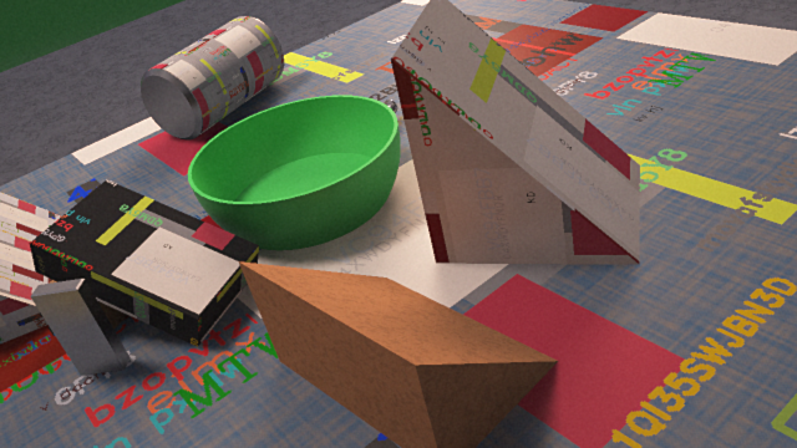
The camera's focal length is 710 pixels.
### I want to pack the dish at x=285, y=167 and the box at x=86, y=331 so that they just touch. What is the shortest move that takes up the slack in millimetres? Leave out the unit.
89

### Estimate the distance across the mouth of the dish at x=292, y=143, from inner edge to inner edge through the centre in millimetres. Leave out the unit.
134

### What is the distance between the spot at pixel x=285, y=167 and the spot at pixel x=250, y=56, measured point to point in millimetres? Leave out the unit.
153

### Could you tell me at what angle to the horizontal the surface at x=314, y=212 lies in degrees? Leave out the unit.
81

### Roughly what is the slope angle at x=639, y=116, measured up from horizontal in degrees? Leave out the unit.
0

